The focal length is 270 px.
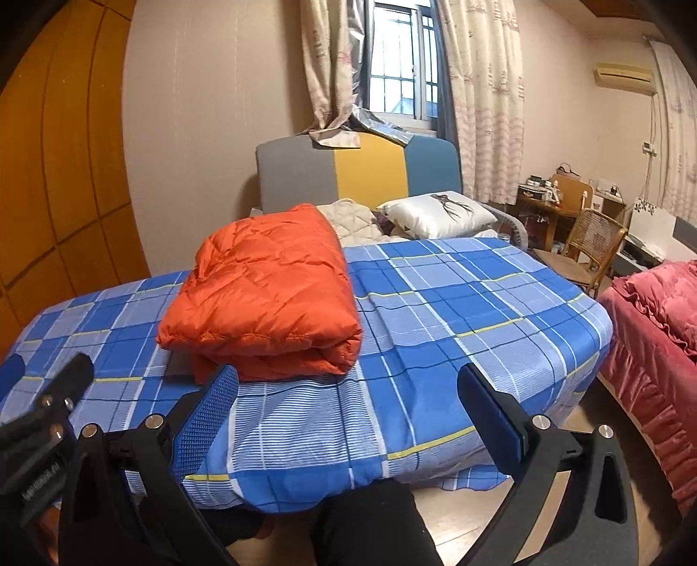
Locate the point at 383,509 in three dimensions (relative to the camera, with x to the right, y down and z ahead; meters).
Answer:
(0.043, 0.247, 0.235)

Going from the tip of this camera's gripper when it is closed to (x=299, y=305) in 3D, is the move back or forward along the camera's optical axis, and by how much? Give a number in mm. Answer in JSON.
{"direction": "forward", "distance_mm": 164}

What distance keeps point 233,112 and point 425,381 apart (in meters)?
1.649

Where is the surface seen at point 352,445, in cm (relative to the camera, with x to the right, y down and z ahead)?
(0.7, 16.7, 26.5)

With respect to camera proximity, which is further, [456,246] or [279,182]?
[279,182]

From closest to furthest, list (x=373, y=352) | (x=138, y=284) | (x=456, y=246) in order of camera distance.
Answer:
1. (x=373, y=352)
2. (x=138, y=284)
3. (x=456, y=246)

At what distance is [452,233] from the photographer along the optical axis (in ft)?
3.432

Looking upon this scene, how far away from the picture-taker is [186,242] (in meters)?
1.516

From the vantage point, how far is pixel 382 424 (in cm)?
28.6

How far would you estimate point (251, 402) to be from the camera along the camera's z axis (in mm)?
306

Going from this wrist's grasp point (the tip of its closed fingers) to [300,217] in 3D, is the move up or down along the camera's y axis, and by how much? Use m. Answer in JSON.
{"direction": "up", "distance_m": 0.178}

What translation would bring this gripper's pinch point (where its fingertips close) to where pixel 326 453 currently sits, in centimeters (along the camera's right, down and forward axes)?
(-2.2, 13.6, 12.7)

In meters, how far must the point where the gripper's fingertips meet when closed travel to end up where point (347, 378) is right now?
0.228

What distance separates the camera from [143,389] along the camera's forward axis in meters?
0.302

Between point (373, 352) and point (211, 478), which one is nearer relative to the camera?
point (211, 478)

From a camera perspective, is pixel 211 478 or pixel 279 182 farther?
pixel 279 182

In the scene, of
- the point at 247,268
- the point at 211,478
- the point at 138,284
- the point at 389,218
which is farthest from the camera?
the point at 389,218

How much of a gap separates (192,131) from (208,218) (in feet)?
1.891

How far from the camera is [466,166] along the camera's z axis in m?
1.448

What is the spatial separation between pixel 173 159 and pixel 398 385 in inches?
67.91

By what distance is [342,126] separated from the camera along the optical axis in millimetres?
1240

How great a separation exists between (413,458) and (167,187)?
71.07 inches

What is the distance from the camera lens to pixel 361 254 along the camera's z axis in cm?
70.4

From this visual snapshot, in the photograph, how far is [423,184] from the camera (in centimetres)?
137.7

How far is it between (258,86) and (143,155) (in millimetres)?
830

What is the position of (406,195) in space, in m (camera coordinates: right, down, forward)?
(0.326, -0.533, 1.366)

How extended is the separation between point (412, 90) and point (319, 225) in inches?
69.00
